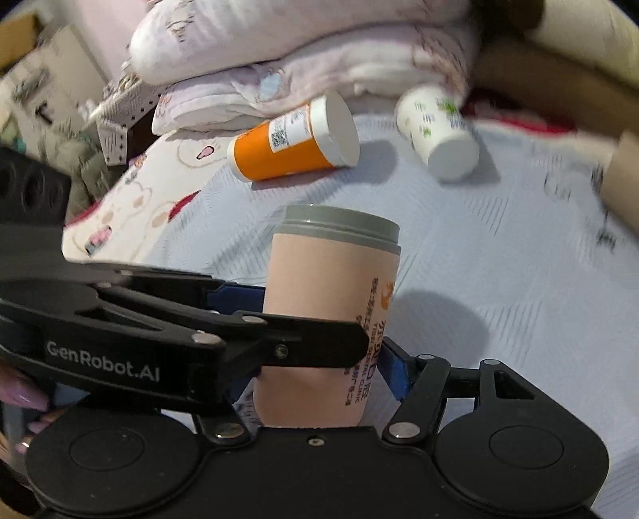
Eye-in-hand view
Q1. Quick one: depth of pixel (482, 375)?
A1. Close to 0.078 m.

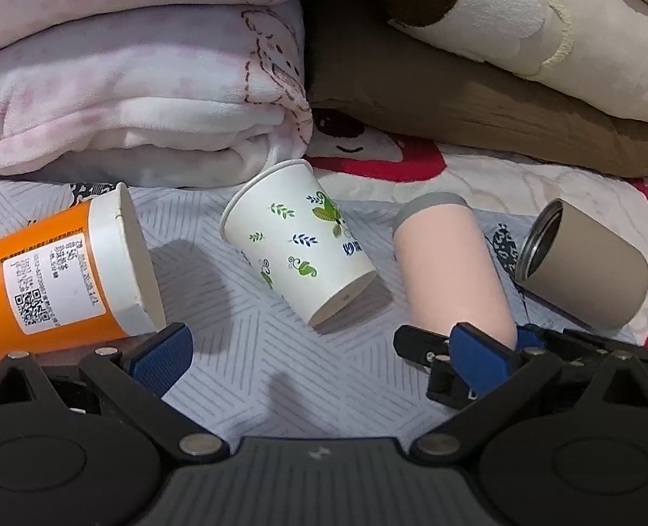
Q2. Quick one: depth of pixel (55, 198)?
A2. Close to 0.247 m.

